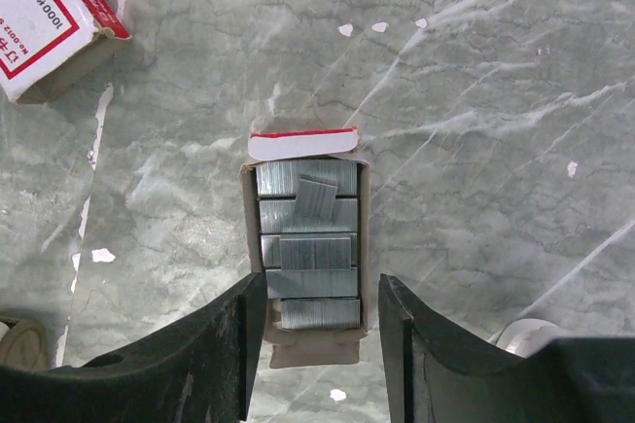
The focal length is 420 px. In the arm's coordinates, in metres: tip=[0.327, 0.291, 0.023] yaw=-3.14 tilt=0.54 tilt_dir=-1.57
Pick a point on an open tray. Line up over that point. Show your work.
Open tray: at (306, 352)
Going straight down, the gripper lands at: (323, 273)
Error right in the image ≈ -0.007 m
Error up in the image ≈ -0.038 m
Image right, in the arm's axes = (cos(yaw), sin(yaw)) = (cos(-3.14), sin(-3.14)) = (-1.000, -0.002)
Image up, in the arm's axes = (-sin(yaw), cos(yaw)) = (0.002, -1.000)
Move = error right × image right + error up × image up = -0.007 × (-1.000, -0.002) + (-0.038) × (0.002, -1.000) = (0.007, 0.038) m
Target = tip + move = (0.327, 0.291) + (0.007, 0.038) = (0.334, 0.329) m
Length of the move = √(0.007² + 0.038²) = 0.039 m
Lined up already (within 0.02 m)? 0.039 ≥ 0.02, so no
